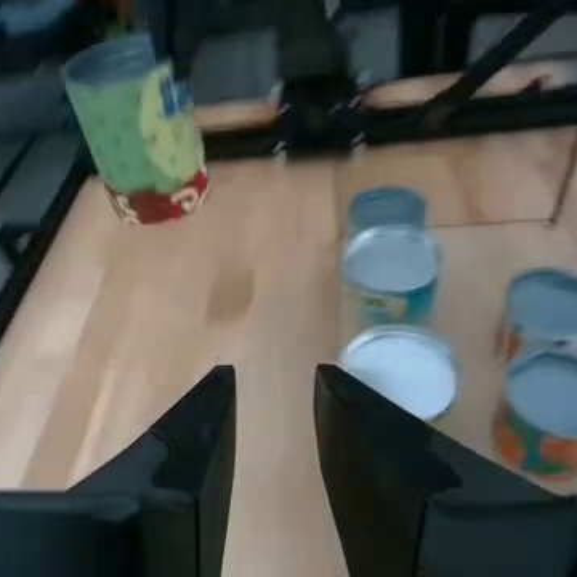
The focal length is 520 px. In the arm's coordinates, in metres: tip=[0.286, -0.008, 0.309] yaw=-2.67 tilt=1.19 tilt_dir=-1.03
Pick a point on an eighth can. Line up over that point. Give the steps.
Eighth can: pixel (140, 130)
Going straight down, the gripper lands: below the picture
Gap right in the picture ≈ -0.051 m
Gap up in the picture ≈ 0.156 m
Picture right, in the arm's axes = (cos(yaw), sin(yaw)) = (cos(-2.67), sin(-2.67)) = (-0.891, -0.454)
Picture up, in the arm's axes = (-sin(yaw), cos(yaw)) = (0.454, -0.891)
Move = gap right · picture right + gap up · picture up = -0.051 · (-0.891, -0.454) + 0.156 · (0.454, -0.891) = (0.116, -0.116) m
Target = tip + move = (0.286, -0.008) + (0.116, -0.116) = (0.402, -0.124) m
Length of the move = √(0.116² + (-0.116)²) = 0.164 m
Lined up already (within 0.02 m)? 0.164 ≥ 0.02, so no
